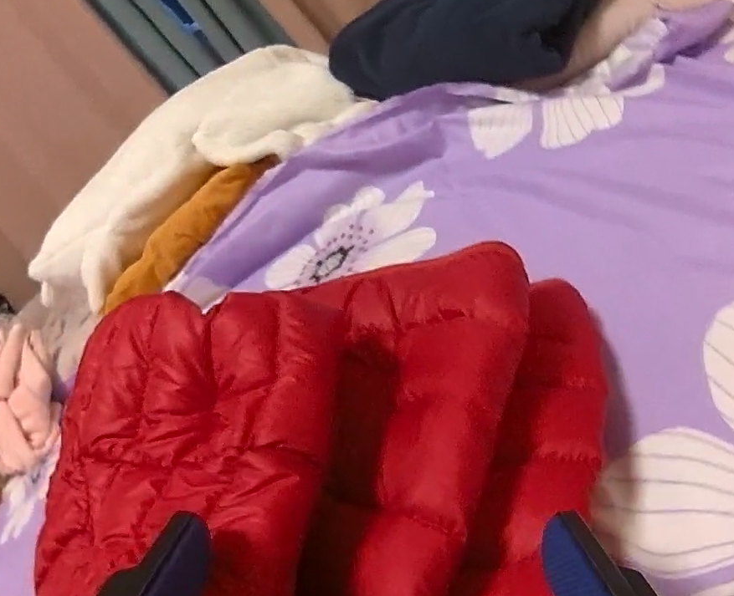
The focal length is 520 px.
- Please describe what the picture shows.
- A red quilted, padded garment lies on a purple sheet with a white floral print, with white, orange-brown, navy and pink fabric items around it and two gripper fingers at the bottom edge.
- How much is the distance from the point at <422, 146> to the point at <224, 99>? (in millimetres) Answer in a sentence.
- The point at <422, 146> and the point at <224, 99> are 304 millimeters apart.
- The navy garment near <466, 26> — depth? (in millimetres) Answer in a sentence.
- The z-distance from the camera to the navy garment near <466, 26> is 467 millimeters.
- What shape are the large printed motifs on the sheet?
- Flower-shaped, with rounded petals
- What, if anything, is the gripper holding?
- The gripper does not appear to be holding anything, as its fingers are spread apart.
